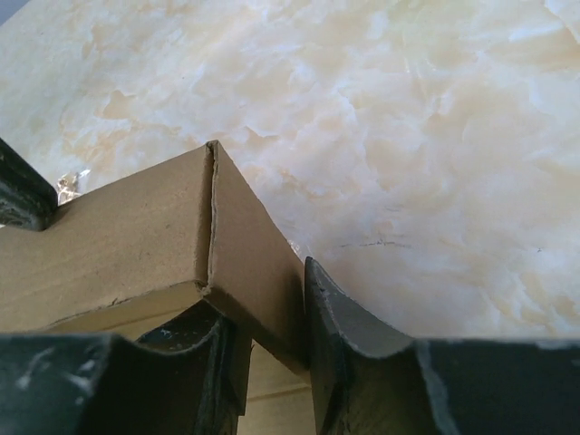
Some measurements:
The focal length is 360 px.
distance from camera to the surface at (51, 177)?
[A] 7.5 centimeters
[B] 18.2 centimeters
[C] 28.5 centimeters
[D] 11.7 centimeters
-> [C] 28.5 centimeters
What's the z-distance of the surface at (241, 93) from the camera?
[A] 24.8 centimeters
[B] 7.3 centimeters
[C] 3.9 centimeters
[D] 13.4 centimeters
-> [A] 24.8 centimeters
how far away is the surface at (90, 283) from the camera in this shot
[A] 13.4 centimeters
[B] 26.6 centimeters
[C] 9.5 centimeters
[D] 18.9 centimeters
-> [C] 9.5 centimeters
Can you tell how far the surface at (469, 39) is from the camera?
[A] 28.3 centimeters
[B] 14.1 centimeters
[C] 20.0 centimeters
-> [C] 20.0 centimeters
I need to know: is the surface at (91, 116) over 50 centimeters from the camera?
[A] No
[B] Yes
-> [A] No
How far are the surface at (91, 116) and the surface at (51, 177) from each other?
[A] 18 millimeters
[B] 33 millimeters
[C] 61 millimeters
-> [C] 61 millimeters
